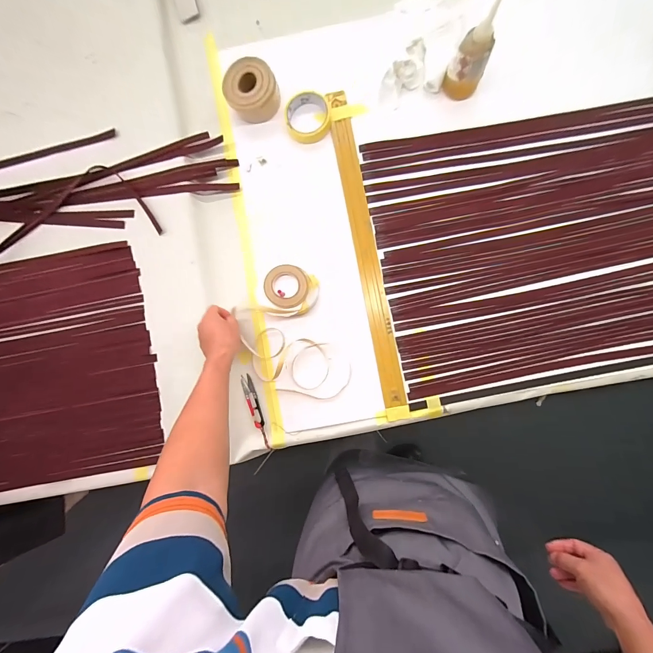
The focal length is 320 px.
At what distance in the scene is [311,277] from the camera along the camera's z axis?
2.000 ft

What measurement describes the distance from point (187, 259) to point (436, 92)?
0.590 meters

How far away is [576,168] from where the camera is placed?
63.3 cm

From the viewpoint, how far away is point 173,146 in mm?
641

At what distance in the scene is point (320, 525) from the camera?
485 mm

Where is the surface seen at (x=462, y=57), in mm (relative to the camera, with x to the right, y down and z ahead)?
(235, -467, 558)

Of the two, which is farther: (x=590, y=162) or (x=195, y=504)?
(x=590, y=162)

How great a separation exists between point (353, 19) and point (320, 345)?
67.2cm

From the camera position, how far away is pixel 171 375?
2.094 ft

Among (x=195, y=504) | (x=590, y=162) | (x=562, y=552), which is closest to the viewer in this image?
(x=195, y=504)

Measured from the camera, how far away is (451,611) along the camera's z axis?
0.256 meters

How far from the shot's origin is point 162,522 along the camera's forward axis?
285 mm

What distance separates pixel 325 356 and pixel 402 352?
0.150 metres

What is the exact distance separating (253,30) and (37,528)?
1.289 m

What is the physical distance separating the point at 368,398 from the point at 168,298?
43.7 cm

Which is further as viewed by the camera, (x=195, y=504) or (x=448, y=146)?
(x=448, y=146)

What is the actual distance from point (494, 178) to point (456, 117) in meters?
0.144

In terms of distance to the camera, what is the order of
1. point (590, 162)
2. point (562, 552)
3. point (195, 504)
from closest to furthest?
point (195, 504) → point (562, 552) → point (590, 162)

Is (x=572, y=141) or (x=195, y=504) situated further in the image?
(x=572, y=141)

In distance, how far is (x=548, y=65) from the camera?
2.004 feet

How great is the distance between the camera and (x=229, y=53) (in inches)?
26.14

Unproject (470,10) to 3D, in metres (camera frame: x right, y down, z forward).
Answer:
(0.270, -0.595, 0.606)

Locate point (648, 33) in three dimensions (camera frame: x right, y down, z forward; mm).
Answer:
(597, -543, 597)
